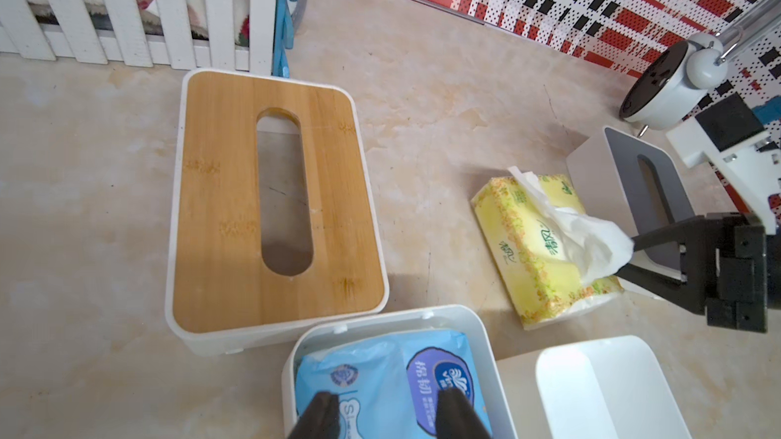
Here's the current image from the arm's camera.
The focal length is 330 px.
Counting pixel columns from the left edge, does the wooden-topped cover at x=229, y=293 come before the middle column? yes
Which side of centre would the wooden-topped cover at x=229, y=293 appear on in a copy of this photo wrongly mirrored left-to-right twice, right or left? left
